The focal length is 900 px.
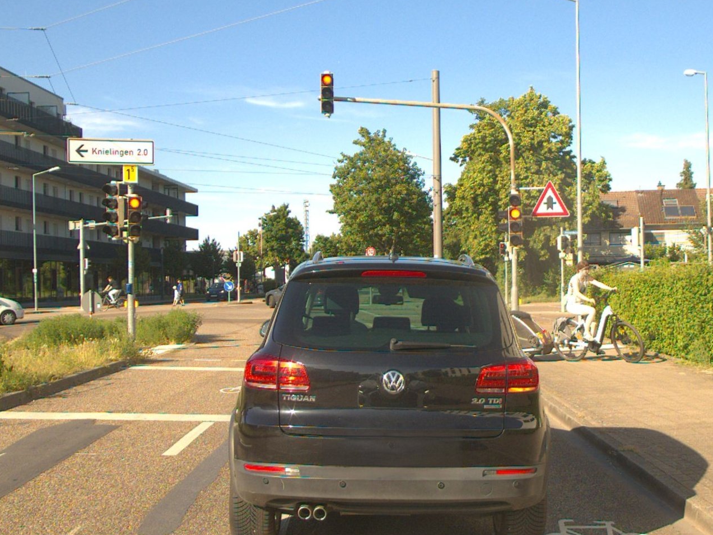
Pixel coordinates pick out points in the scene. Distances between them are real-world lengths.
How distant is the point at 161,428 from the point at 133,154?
11.2m

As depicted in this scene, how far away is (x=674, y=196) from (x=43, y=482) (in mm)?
73445

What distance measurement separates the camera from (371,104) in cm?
1961

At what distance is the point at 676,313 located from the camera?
51.4ft

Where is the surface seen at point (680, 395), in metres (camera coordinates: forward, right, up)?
(10.93, 3.99, -1.50)

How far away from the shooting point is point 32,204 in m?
71.3

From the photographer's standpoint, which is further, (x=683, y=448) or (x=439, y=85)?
(x=439, y=85)

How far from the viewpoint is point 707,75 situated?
31.1m

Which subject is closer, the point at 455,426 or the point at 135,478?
the point at 455,426

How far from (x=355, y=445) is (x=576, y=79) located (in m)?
20.8

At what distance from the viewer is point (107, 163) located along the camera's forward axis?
64.0ft

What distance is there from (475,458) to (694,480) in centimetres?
272

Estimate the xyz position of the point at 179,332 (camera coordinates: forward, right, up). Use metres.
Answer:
(21.82, -4.21, -1.47)

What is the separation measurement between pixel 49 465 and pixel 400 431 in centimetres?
416

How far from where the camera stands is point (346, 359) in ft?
15.2

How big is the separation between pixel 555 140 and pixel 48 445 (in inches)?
1744

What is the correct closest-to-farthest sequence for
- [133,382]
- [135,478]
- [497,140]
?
[135,478]
[133,382]
[497,140]

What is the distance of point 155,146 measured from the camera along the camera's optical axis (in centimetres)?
1975

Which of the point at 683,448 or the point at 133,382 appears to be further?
the point at 133,382

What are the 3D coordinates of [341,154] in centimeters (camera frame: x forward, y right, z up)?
(6912, -110, 823)

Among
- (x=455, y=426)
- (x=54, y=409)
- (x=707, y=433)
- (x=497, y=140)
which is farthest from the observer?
(x=497, y=140)

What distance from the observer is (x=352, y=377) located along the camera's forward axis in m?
4.71

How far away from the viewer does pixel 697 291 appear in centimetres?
1471
